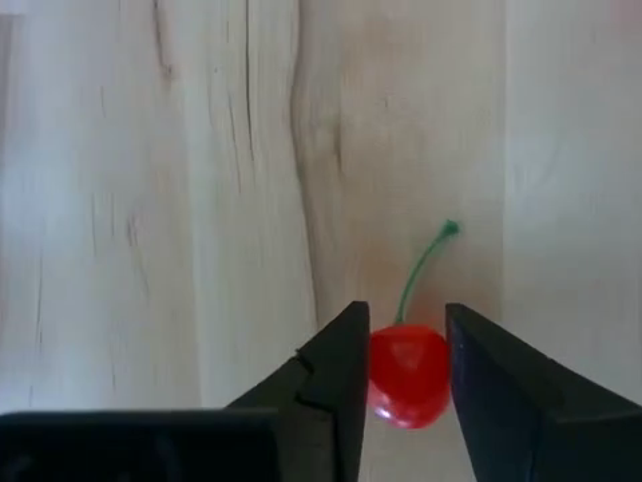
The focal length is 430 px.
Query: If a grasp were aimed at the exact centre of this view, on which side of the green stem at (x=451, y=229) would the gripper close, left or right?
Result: left
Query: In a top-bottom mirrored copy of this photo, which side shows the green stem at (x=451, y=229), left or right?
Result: right
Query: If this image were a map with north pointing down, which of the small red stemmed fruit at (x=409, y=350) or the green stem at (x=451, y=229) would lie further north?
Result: the small red stemmed fruit
